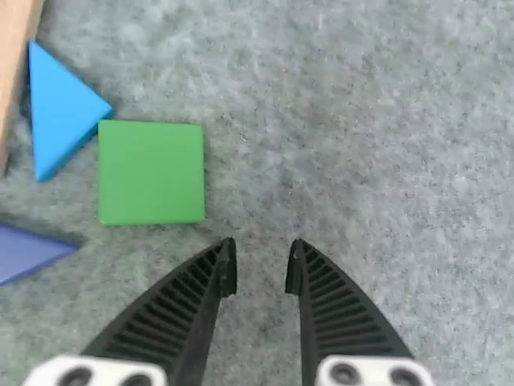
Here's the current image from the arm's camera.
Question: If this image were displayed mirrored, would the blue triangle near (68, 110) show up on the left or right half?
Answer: Right

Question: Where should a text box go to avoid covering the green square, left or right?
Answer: Right

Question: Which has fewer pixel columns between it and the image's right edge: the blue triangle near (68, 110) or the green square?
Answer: The green square

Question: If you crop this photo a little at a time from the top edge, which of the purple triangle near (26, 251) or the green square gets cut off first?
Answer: The green square

